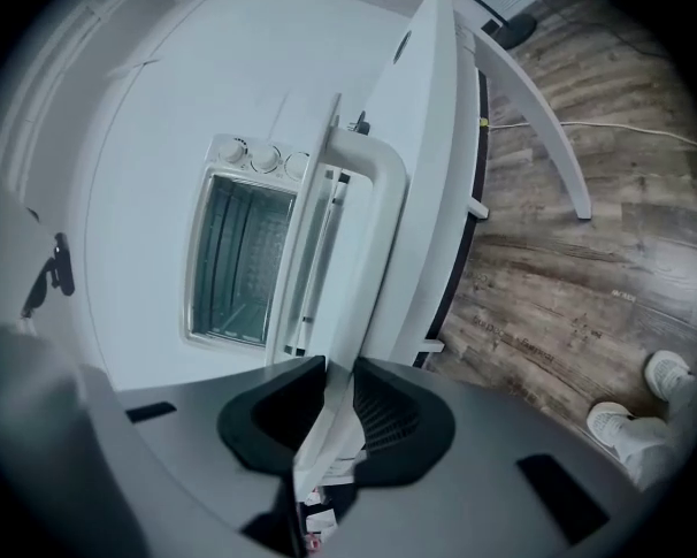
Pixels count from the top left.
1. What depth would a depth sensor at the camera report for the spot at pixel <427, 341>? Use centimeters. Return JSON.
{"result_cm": 81.1}
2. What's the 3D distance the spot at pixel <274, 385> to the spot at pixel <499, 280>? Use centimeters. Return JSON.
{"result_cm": 89.5}
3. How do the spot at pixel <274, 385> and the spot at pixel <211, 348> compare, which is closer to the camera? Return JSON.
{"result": "spot at pixel <274, 385>"}
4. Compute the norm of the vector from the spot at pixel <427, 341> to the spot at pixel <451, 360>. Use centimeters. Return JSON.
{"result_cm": 15.3}
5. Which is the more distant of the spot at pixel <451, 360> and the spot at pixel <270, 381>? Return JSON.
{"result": "spot at pixel <451, 360>"}
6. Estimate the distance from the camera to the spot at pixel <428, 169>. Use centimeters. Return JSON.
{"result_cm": 9.0}
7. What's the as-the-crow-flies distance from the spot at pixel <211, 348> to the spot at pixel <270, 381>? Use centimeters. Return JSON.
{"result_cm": 34.0}
